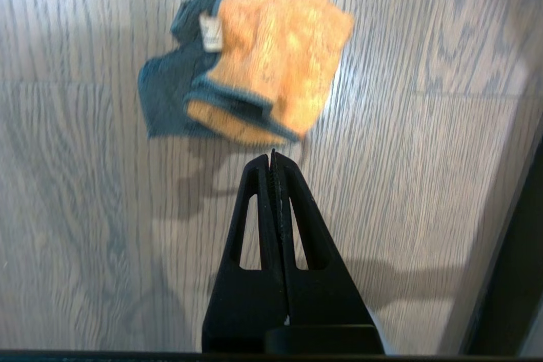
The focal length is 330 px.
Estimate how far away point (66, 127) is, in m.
0.285
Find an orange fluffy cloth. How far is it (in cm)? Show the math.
Location: (257, 97)
Edge pixels: (221, 49), (330, 84)
Apparent size = sqrt((330 - 221)^2 + (84 - 49)^2) = 114 px
Actual size: about 8.0 cm
Distance = focal length * actual size / apparent size = 330 * 8.0 / 114 = 23.2 cm
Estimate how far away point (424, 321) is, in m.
0.365
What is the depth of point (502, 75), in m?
0.280
